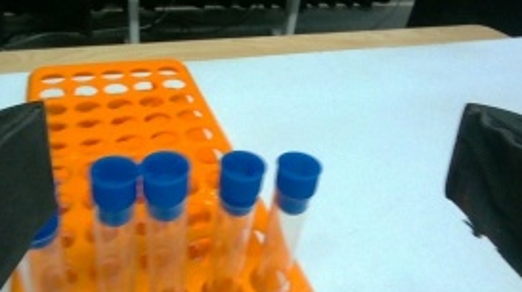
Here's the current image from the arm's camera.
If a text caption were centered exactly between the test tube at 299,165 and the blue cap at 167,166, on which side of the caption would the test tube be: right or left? right
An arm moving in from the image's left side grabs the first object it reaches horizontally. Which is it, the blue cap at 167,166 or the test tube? the blue cap
